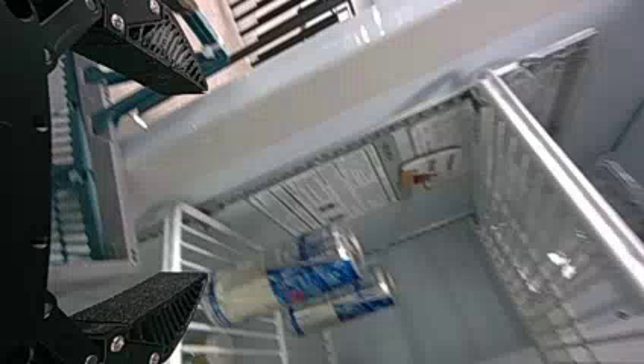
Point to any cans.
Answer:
x=304, y=288
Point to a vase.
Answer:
No vase in this image
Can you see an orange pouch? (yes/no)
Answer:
No
